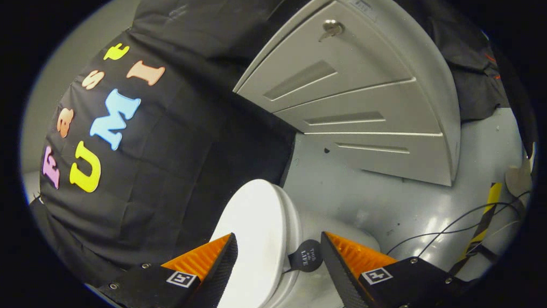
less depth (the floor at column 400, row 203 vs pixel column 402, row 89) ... pixel column 402, row 89
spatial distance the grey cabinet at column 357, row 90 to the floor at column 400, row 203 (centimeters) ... 48.3
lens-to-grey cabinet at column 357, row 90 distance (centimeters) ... 20.0
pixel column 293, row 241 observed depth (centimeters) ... 20.9
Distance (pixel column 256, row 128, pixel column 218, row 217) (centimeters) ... 70.3
